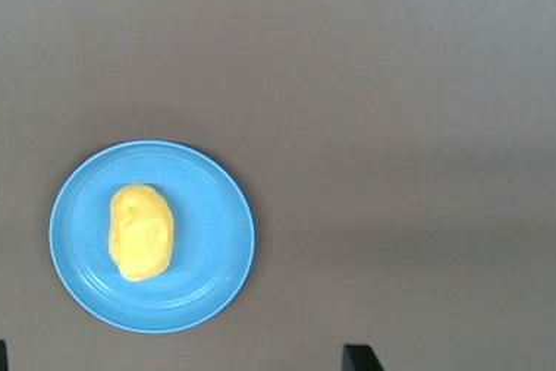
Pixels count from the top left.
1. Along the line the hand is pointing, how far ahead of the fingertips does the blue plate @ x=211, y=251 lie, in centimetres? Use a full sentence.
In the pointing direction, the distance still to close between the jaws and the blue plate @ x=211, y=251 is 39.0 centimetres.
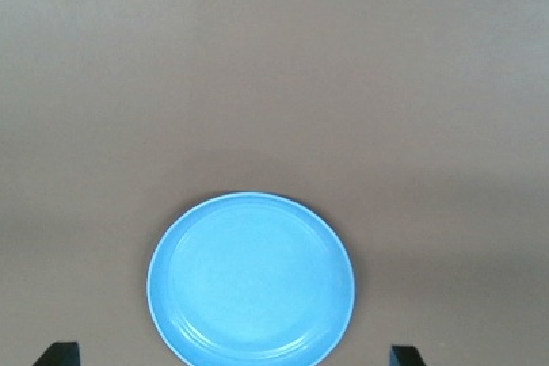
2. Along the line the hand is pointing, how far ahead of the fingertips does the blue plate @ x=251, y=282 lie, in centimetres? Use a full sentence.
In the pointing direction, the distance still to close between the jaws and the blue plate @ x=251, y=282 is 33.8 centimetres.
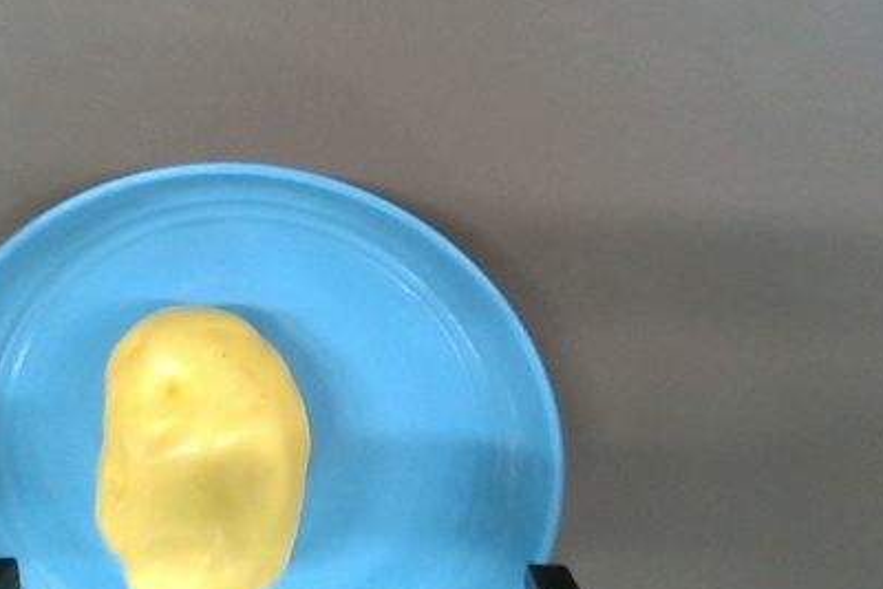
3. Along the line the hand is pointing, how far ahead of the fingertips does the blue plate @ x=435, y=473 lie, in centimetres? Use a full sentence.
In the pointing direction, the distance still to close between the jaws and the blue plate @ x=435, y=473 is 10.5 centimetres.
